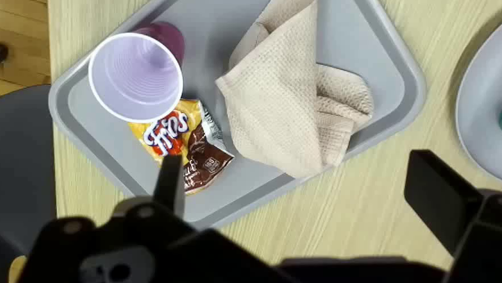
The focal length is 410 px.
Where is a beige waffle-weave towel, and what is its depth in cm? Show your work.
Position in the image: (298, 102)
Edge pixels: (254, 22), (326, 166)
Apparent size = √((326 - 254)² + (166 - 22)²) = 161 px
True size ≈ 18.5 cm
Distance = focal length × true size / apparent size = 410 × 18.5 / 161 = 47.1 cm
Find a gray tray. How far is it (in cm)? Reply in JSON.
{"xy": [212, 2], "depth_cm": 47.7}
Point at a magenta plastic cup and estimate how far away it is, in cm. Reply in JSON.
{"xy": [136, 59], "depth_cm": 50.1}
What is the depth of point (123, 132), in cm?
56.7
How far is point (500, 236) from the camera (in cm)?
9.1
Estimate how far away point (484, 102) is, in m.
0.496
